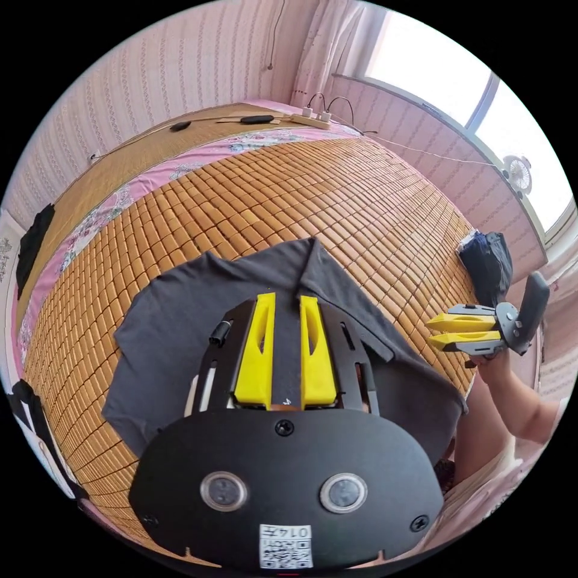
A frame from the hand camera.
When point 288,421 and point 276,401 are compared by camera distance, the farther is point 276,401.
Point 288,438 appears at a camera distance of 4 centimeters.
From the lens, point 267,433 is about 4 centimeters away.
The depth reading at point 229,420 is 5 centimeters.
